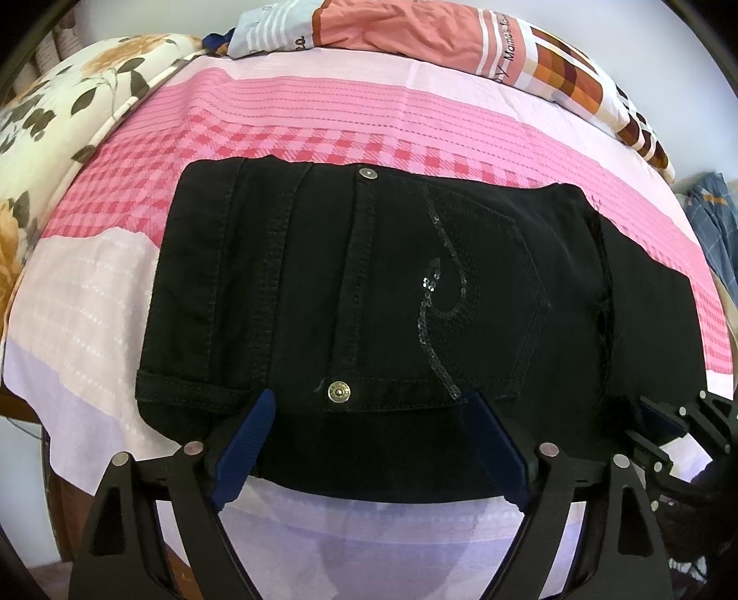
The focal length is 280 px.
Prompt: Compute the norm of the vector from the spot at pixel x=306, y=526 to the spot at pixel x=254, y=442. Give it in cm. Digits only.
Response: 6.2

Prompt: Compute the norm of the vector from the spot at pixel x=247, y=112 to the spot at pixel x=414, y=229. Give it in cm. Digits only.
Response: 24.9

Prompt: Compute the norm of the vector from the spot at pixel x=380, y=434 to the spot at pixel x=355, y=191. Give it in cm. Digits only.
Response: 11.7

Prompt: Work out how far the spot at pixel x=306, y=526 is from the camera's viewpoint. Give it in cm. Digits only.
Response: 10.7

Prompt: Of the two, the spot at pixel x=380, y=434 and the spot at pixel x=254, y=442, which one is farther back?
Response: spot at pixel x=380, y=434

